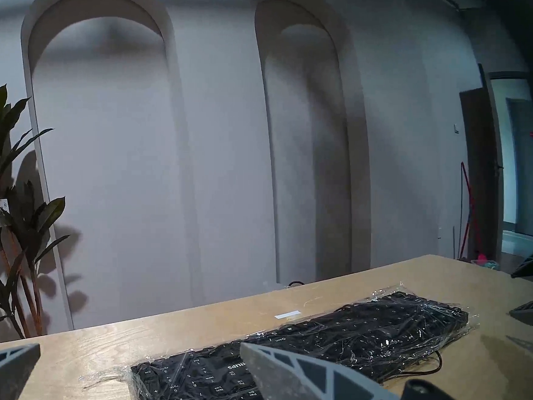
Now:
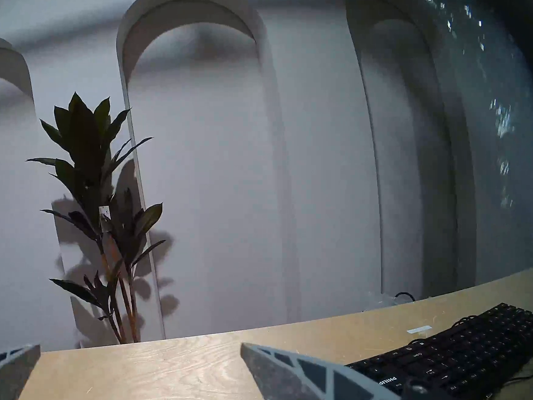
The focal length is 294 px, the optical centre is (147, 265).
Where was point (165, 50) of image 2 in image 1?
[73, 42]
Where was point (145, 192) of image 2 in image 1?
[48, 185]
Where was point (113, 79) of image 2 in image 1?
[15, 68]
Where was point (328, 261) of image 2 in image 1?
[227, 254]
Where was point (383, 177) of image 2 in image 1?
[279, 176]
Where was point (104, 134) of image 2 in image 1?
[1, 122]
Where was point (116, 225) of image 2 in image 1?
[17, 219]
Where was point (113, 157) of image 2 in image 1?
[13, 147]
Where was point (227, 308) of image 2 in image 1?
[136, 302]
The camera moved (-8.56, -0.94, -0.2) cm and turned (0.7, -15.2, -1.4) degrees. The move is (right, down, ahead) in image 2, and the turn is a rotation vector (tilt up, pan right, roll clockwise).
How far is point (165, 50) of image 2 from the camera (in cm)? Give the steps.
Match in image 1: (73, 42)
Lens distortion: too large to triangulate
Depth ≈ 164.2 cm
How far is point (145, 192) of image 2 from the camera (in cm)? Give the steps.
Match in image 1: (48, 185)
Lens distortion: small
Corrected for the turn = (48, 185) rotated by (-0.7, 15.2, 1.4) degrees = (131, 191)
Parallax in x = 131 - 145 = -14 px
Pixels from centre = 131 - 147 = -16 px
Depth = (focal length × move right - pixels from centre × move ahead) / parallax = (294 × (-8.56) - (-16) × (-0.2)) / (-14) = (-2516.64 - 3.2) / (-14) = -2519.84 / (-14) = 180.0 cm
